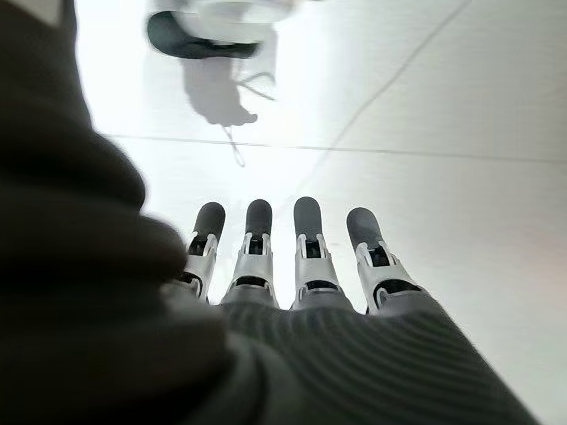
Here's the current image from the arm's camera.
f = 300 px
**I'm trying to figure out if the spot at x=327, y=81 or the spot at x=524, y=185 is closer to the camera. Which?**
the spot at x=327, y=81

**How much farther away does the spot at x=279, y=169 sit than the spot at x=128, y=69?**
110 mm

**Estimate how far the spot at x=142, y=140 lies from the spot at x=285, y=104 in the physical scene.**
255 mm

**What's the camera depth reading for the spot at x=142, y=140?**
479 mm

**How far away does the spot at x=285, y=104 sit from the point where this was shot?**
530 mm

